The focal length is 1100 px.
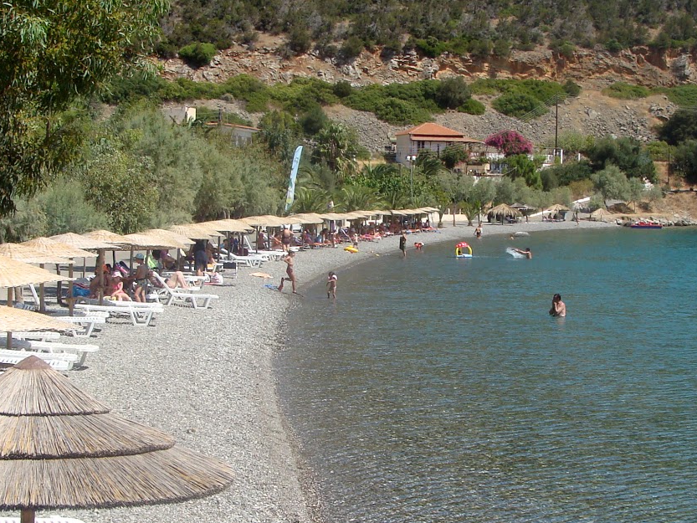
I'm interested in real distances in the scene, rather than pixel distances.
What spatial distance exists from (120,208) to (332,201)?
104 feet

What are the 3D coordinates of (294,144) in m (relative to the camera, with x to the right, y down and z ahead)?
(-3.14, -6.92, 65.78)

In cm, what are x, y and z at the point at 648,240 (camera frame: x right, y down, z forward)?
(1987, -138, 7197)

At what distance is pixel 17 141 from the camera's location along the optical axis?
11.2m

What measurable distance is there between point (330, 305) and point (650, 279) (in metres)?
17.8

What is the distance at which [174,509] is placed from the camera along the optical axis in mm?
10959

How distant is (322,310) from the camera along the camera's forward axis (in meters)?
30.4

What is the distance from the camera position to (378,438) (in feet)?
50.0

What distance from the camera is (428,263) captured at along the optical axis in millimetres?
48994

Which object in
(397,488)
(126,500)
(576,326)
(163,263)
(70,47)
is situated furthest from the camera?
(163,263)

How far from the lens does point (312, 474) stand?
13220mm

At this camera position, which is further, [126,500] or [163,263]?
[163,263]

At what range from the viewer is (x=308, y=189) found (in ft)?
205

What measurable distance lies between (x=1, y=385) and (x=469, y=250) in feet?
162

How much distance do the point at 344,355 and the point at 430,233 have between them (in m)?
47.2

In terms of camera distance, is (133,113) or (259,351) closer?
(259,351)

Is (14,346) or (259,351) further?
(259,351)

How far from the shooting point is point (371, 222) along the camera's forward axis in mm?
65704

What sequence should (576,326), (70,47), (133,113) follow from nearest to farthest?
(70,47)
(576,326)
(133,113)

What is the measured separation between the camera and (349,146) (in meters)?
76.0

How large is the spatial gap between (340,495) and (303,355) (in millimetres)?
10303

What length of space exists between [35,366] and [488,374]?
15.4 meters

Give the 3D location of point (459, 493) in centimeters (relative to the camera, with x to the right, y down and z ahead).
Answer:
(128, 267, 1246)
